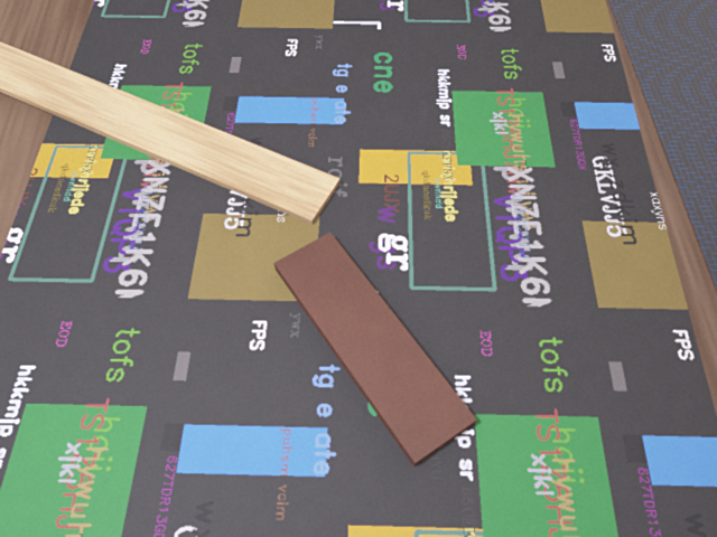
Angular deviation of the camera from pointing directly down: 31°
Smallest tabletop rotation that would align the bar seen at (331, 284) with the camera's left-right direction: 56°
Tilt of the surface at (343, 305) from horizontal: 0°
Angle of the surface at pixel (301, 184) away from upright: 90°
